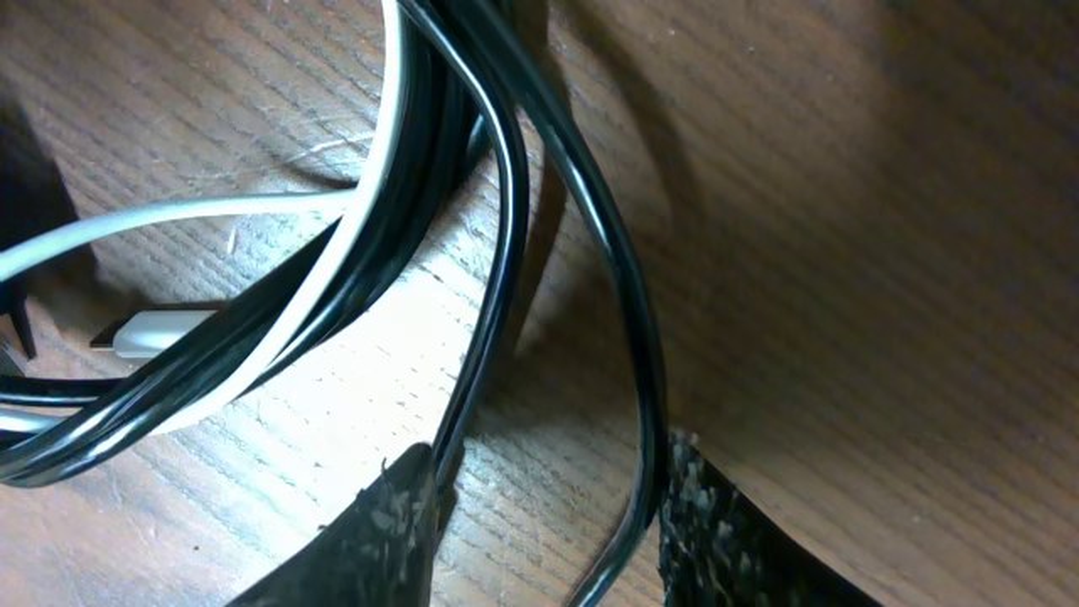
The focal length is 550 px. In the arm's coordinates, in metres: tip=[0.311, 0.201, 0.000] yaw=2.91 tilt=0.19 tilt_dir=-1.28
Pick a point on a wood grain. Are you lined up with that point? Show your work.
Wood grain: at (833, 140)
Going straight down, the gripper lands at: (539, 469)
Offset right in the picture ≈ 0.044 m
Offset up in the picture ≈ 0.061 m
Picture right, in the arm's axes = (cos(yaw), sin(yaw)) = (cos(2.91), sin(2.91)) = (-0.973, 0.230)
Picture up, in the arm's axes = (-sin(yaw), cos(yaw)) = (-0.230, -0.973)
Move = offset right * picture right + offset up * picture up = 0.044 * (-0.973, 0.230) + 0.061 * (-0.230, -0.973) = (-0.057, -0.049) m
Goal = tip + move = (0.311, 0.201) + (-0.057, -0.049) = (0.254, 0.152) m
Distance to move = sqrt((-0.057)^2 + (-0.049)^2) = 0.075 m
Lined up (within 0.02 m)? 0.075 >= 0.02, so no
